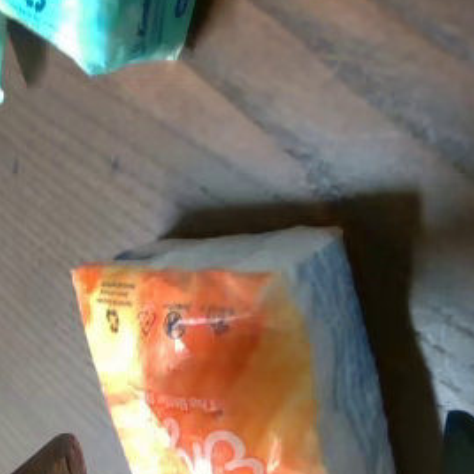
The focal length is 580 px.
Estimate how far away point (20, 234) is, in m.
0.165
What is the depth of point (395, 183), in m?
0.100
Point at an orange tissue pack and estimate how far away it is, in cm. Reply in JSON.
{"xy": [223, 321], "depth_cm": 9.2}
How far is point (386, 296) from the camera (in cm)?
10.8
